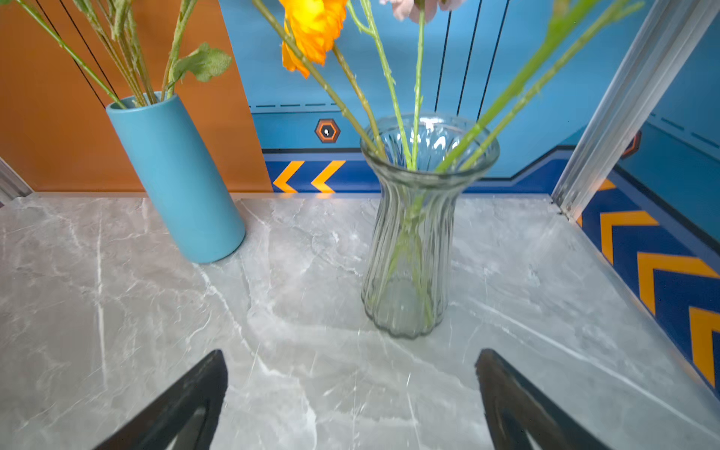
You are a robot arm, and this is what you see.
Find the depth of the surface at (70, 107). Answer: 47cm from the camera.
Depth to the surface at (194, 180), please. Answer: 32cm from the camera.
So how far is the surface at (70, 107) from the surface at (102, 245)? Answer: Roughly 26cm.
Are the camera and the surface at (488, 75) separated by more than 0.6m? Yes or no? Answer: No
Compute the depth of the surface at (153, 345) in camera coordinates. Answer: The surface at (153, 345) sits about 31cm away.
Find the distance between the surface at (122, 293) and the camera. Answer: The depth is 36cm.
